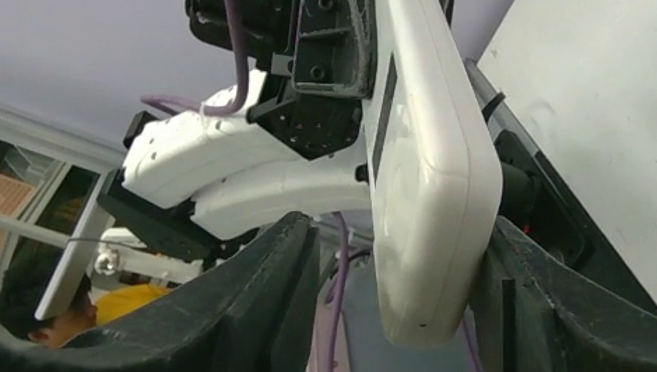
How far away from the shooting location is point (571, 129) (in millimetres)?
500

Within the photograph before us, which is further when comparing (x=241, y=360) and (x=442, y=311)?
(x=442, y=311)

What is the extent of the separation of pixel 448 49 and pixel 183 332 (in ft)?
0.34

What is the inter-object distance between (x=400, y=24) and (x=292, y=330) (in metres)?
0.09

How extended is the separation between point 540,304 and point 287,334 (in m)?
0.05

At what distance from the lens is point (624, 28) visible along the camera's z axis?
0.47 metres

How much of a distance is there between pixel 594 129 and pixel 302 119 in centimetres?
24.0

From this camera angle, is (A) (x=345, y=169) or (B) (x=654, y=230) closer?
(B) (x=654, y=230)

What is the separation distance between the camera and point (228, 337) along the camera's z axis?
0.262 feet

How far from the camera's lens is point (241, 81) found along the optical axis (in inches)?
16.14

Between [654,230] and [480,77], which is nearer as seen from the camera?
[654,230]

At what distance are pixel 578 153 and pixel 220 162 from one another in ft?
0.95

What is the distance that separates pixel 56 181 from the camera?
3124 mm

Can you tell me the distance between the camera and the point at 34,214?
9.682 ft

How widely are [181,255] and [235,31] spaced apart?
306 millimetres

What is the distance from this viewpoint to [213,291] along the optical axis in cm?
9.6

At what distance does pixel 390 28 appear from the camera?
176 millimetres

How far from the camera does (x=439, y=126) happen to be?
12.4 centimetres

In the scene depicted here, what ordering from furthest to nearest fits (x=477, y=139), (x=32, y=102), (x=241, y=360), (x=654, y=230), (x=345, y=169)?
(x=32, y=102) > (x=345, y=169) > (x=654, y=230) > (x=477, y=139) > (x=241, y=360)

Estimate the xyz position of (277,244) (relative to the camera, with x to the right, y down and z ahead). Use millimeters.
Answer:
(-9, 11, 120)

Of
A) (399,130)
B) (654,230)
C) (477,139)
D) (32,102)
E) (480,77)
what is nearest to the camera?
(477,139)

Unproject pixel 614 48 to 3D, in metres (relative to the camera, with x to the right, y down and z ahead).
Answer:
(0.239, -0.115, 0.476)

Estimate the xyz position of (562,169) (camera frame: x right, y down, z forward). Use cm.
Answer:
(19.8, -1.3, 49.4)
